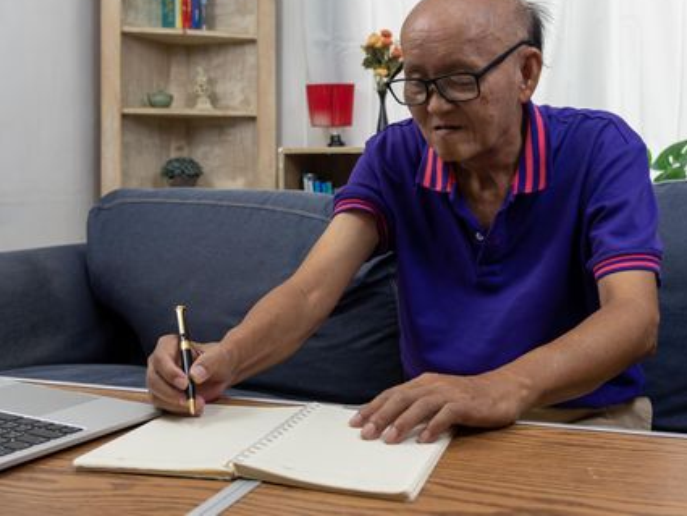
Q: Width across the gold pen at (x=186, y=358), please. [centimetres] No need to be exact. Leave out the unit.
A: 1
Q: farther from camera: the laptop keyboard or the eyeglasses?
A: eyeglasses
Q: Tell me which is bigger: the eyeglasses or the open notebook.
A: open notebook
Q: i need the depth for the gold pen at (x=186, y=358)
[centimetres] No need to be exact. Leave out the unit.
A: 137
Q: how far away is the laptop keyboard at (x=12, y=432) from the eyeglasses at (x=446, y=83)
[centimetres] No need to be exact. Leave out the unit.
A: 66
